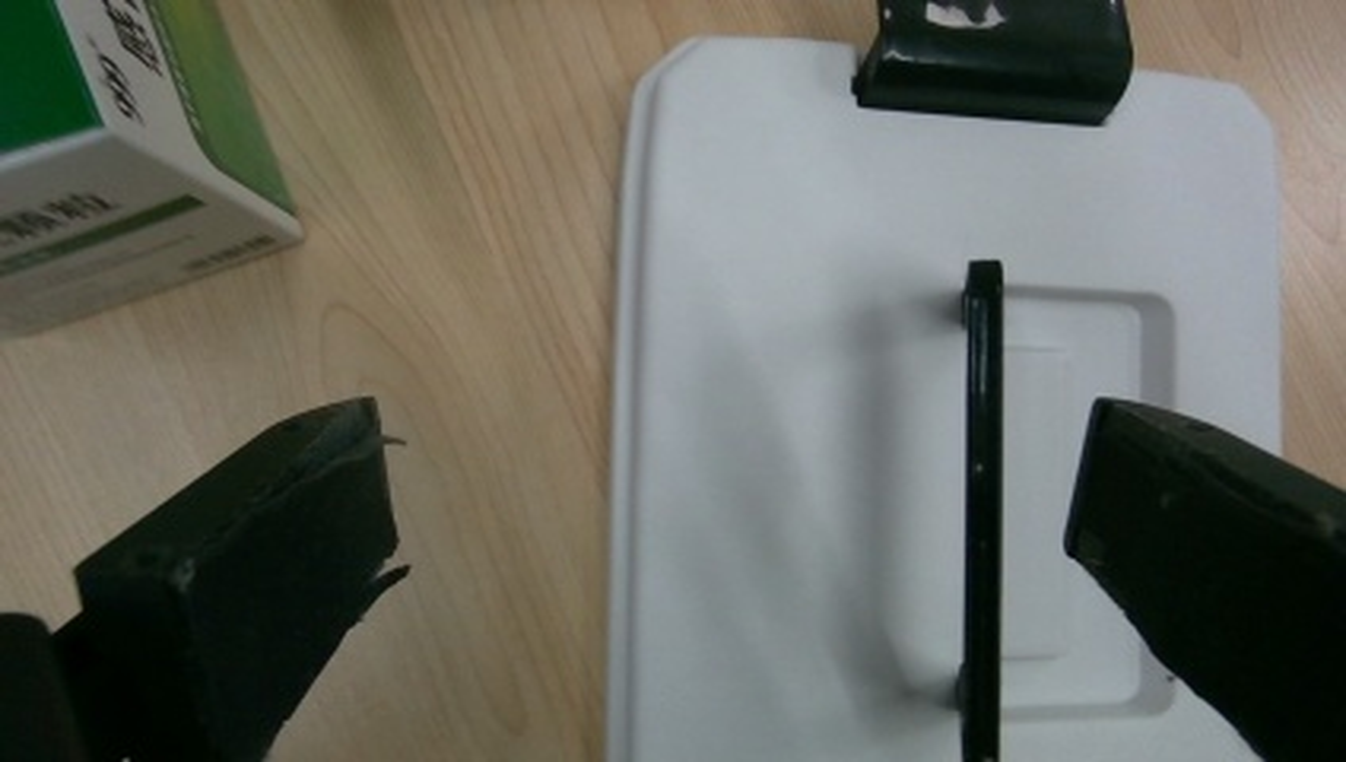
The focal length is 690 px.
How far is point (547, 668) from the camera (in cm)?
18.6
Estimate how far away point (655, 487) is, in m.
0.164
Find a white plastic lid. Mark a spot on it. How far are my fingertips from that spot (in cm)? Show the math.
Where the fingertips would meet: at (726, 420), depth ≈ 11.2 cm
White plastic lid: at (763, 477), depth ≈ 16.7 cm
Forward = object depth - fingertip depth = 16.7 - 11.2 = 5.5 cm
Right of the fingertips ≈ 1.3 cm
Down from the fingertips ≈ 1.7 cm
Total distance = sqrt(forward^2 + right^2 + down^2) = sqrt(5.5^2 + 1.3^2 + 1.7^2) = 5.9 cm
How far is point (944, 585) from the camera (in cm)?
17.0
